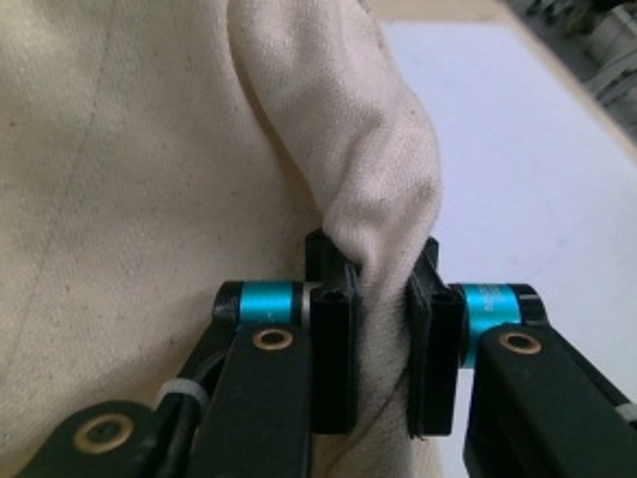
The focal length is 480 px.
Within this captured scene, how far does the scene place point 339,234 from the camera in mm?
94

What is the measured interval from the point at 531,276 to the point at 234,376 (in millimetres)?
236

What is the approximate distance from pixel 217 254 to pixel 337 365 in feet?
0.21

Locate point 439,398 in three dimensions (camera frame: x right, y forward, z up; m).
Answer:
(0.022, 0.084, -0.029)

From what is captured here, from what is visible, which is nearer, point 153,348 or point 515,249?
point 153,348

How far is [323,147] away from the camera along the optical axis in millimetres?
101

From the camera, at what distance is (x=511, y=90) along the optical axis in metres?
0.39

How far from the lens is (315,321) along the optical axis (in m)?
0.08

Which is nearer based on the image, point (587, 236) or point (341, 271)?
point (341, 271)

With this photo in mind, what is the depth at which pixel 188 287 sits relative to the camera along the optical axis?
13.5 centimetres

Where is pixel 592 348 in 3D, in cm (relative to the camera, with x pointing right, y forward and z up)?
(14.8, 25.2, -5.9)

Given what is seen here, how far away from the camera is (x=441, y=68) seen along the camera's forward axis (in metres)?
0.35

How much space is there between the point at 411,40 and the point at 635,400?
277mm

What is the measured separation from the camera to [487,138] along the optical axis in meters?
0.33

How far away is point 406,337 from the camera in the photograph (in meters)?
0.09

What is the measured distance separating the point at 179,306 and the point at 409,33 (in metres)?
0.31

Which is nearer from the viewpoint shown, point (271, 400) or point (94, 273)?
point (271, 400)
